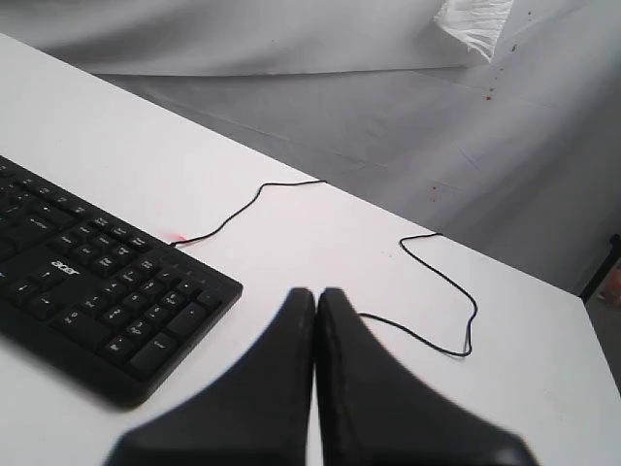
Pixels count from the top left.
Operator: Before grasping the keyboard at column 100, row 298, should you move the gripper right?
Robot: no
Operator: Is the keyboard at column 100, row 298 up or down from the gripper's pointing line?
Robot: down
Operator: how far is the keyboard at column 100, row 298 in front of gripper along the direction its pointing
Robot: about 19.8 centimeters
